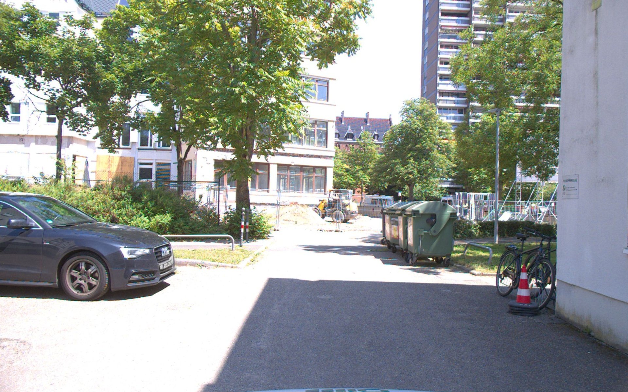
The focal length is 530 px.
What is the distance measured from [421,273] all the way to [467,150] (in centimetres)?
1314

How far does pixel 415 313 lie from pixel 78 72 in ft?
49.8

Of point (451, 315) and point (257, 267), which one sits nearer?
point (451, 315)

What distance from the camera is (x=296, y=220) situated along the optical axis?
37460 mm

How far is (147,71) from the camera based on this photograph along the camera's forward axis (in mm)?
17317

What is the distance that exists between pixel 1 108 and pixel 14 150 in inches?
1358

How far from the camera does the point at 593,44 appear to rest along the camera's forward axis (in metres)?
6.29

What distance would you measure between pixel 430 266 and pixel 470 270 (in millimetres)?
1154

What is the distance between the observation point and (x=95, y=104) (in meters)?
17.4

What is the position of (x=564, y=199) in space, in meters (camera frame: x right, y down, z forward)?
(3.20, 0.08, 6.87)

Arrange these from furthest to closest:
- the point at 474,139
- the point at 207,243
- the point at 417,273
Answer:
the point at 474,139
the point at 207,243
the point at 417,273

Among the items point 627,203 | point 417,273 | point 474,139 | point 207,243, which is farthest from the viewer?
point 474,139

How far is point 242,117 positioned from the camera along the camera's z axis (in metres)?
16.3

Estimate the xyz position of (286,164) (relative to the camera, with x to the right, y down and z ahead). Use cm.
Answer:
(-298, -246, 4840)

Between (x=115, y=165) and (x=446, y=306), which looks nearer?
(x=446, y=306)

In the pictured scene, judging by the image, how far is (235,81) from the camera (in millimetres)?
15994

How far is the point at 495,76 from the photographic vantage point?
1814cm

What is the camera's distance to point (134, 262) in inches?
287

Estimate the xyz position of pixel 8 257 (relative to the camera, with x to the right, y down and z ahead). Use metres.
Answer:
(-4.20, 0.84, 7.14)

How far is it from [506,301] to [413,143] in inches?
2046

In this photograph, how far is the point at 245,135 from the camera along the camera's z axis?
19.2 m

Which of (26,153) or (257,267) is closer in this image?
(257,267)

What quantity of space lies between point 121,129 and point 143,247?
22997mm
